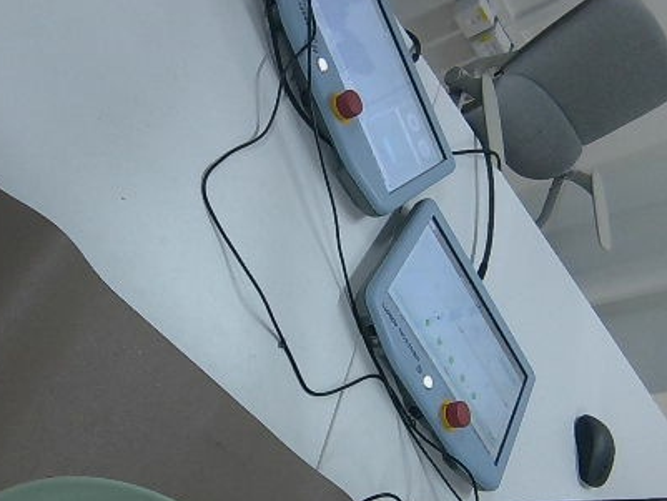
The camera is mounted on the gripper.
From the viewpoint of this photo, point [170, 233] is 0.64 m away.
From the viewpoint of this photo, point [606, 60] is 1.69 m away.
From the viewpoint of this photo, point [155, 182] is 0.64 m away.
